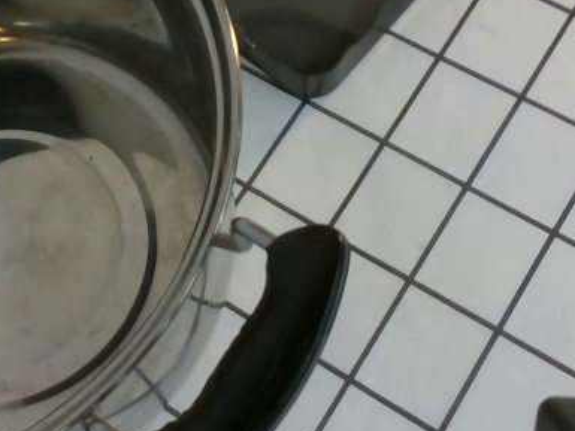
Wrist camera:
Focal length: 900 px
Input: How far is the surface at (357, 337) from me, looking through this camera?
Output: approx. 0.387 m
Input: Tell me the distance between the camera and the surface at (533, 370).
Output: approx. 0.376 m
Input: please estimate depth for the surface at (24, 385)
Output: approx. 0.382 m
